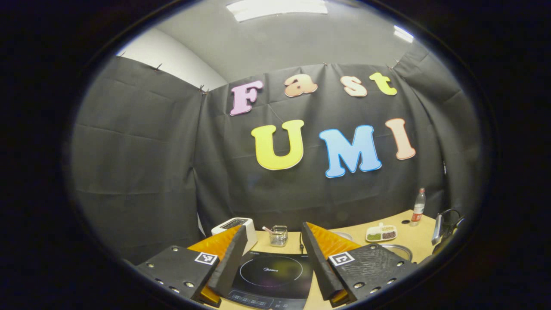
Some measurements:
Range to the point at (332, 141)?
It's 75.3 centimeters away.
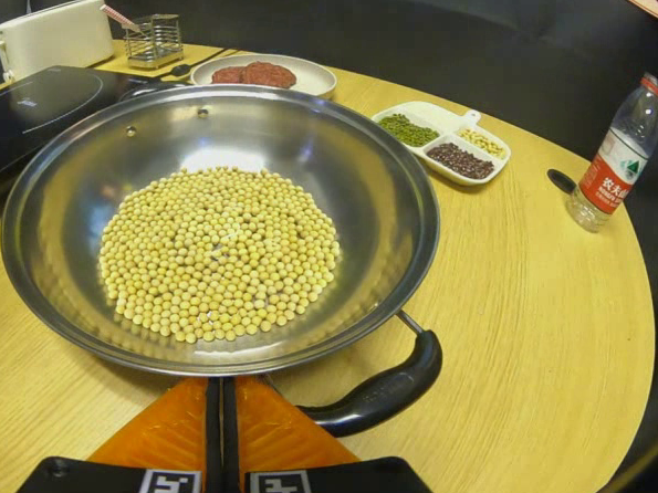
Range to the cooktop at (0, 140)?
It's 22.2 centimeters away.
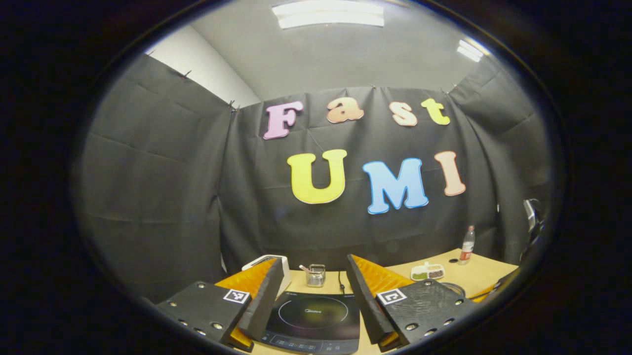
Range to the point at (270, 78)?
It's 182.7 centimeters away.
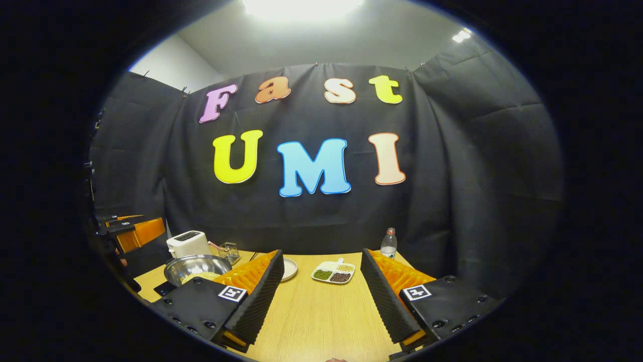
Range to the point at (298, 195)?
It's 81.3 centimeters away.
